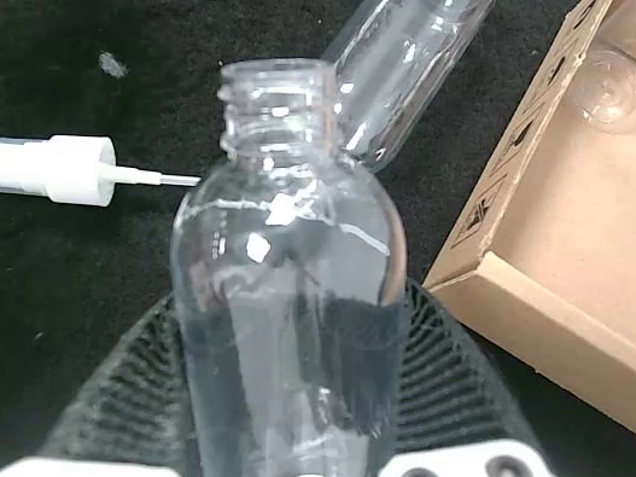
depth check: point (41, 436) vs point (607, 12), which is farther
point (607, 12)
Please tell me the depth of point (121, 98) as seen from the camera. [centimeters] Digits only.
19.2
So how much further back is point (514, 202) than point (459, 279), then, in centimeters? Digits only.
4.5
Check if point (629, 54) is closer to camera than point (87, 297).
No
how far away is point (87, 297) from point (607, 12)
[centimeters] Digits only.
22.1
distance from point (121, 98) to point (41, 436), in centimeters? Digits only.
11.2
